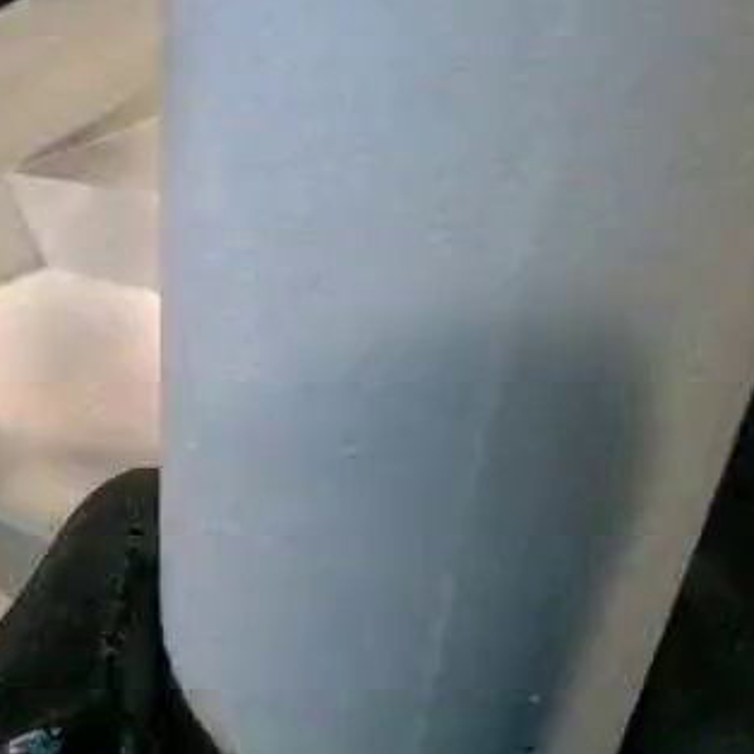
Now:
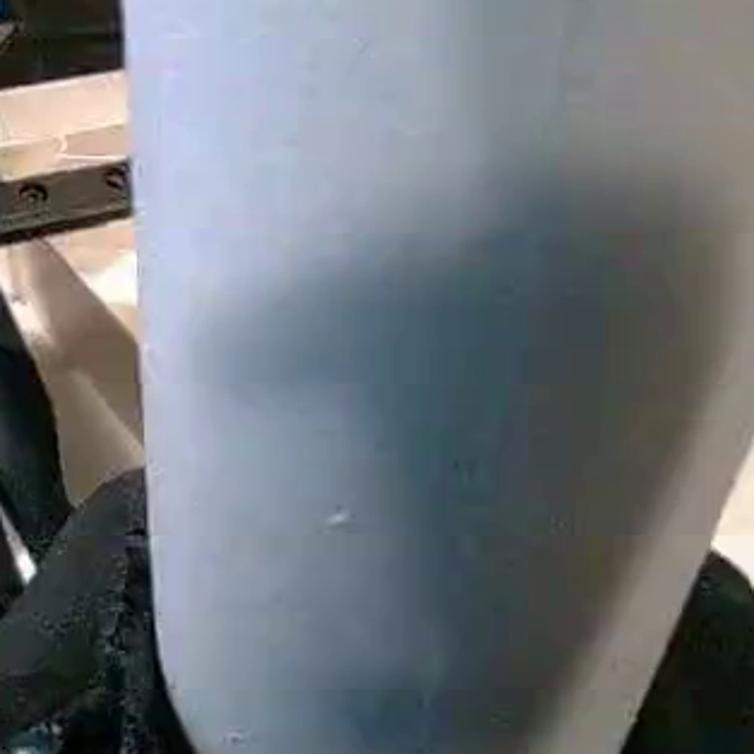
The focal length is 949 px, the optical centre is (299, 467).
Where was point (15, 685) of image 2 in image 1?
on the gripper
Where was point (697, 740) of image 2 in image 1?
on the gripper
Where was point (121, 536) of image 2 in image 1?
on the gripper
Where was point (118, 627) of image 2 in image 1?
on the gripper
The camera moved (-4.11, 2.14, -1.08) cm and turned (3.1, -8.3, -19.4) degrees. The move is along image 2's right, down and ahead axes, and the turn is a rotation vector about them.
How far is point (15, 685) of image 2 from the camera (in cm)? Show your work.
In image 1: it moves with the camera, so can't triangulate
Depth: about 6.5 cm
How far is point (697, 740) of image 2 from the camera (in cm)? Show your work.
In image 1: it moves with the camera, so can't triangulate
Depth: about 6.6 cm
